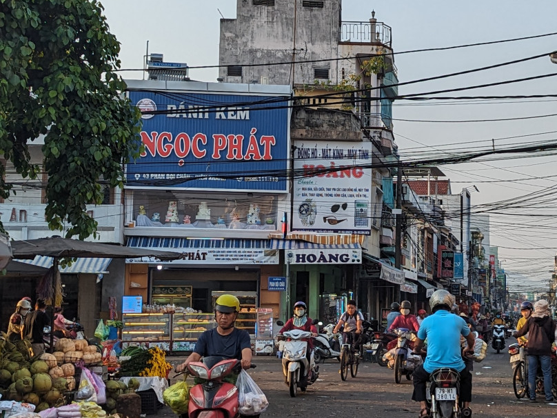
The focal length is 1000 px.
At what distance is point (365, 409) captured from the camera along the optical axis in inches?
651

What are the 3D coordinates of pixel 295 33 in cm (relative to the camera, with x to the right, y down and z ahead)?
(86, -879, 4987)

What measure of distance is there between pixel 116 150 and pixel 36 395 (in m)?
6.03

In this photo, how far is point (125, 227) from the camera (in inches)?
1611

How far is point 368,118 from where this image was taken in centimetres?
4551

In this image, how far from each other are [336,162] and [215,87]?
581 centimetres

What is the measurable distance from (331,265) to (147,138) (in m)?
9.29

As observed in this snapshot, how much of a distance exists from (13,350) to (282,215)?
27.7 m

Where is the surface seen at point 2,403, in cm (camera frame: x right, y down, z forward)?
(-282, 200, 1070)

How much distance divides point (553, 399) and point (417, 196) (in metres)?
51.6

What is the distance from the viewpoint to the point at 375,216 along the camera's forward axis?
47.7 metres

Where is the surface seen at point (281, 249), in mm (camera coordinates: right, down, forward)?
(156, 1603, 40131)

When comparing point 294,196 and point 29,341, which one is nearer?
point 29,341

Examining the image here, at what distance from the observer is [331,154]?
133ft

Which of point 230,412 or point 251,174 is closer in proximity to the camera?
point 230,412

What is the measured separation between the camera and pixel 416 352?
39.1 feet

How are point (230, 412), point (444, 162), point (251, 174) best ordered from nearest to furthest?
point (230, 412) < point (444, 162) < point (251, 174)

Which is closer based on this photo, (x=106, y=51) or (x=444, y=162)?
(x=106, y=51)

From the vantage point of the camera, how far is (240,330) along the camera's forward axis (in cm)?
915

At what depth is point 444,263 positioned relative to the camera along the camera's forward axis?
256ft

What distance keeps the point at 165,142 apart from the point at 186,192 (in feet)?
7.16

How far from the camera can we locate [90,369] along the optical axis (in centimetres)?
1389

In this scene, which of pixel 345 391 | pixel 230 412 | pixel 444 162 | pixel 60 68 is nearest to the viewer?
pixel 230 412
